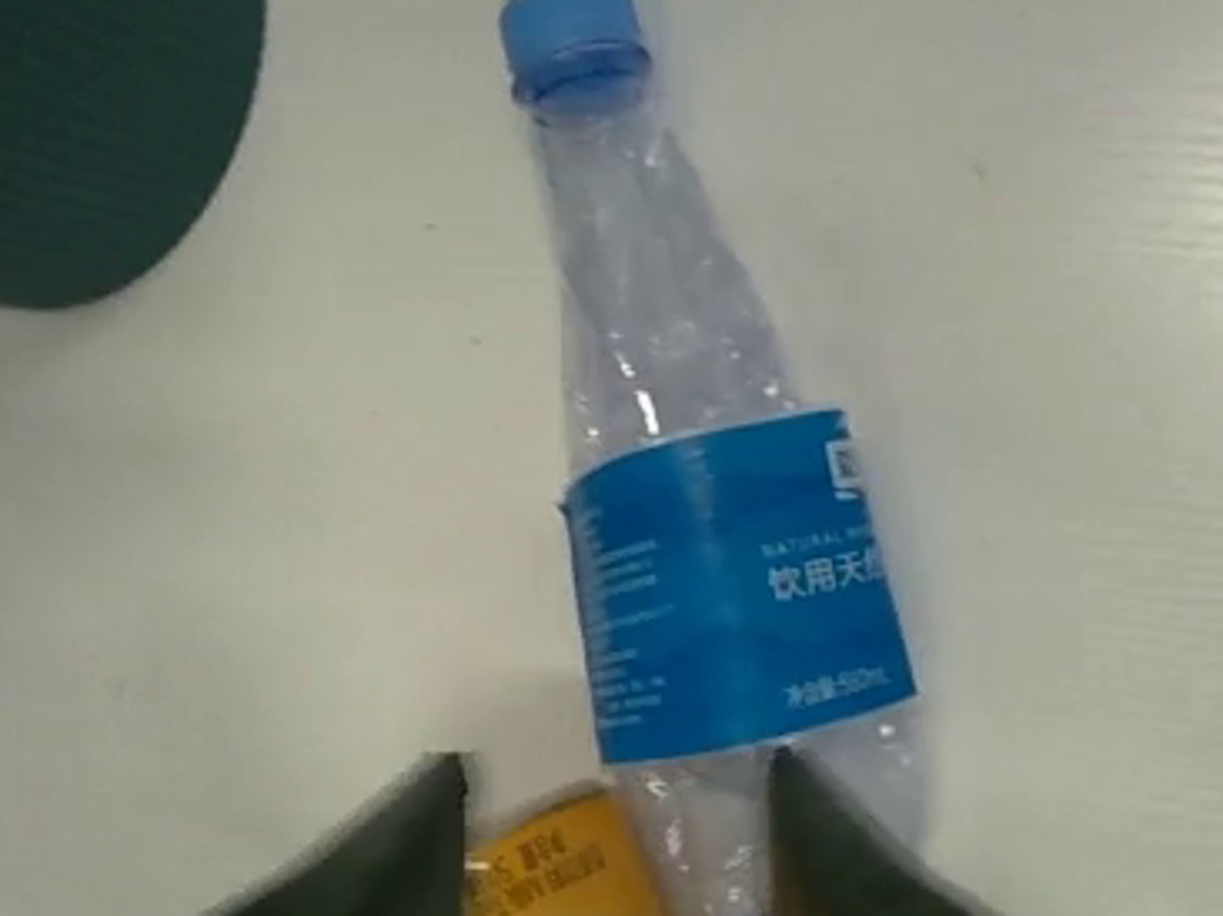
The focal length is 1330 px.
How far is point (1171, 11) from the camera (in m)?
0.270
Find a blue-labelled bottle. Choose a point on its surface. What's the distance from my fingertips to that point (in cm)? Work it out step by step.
Where the fingertips would meet: at (618, 779), depth ≈ 14.9 cm
Blue-labelled bottle: at (716, 583), depth ≈ 26.5 cm
Ahead = object depth - fingertip depth = 26.5 - 14.9 = 11.6 cm
Right of the fingertips ≈ 1.6 cm
Down from the fingertips ≈ -2.4 cm
Distance = √(ahead² + right² + down²) = √(11.6² + 1.6² + (-2.4)²) = 12.0 cm
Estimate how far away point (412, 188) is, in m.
0.347
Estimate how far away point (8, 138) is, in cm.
32.6
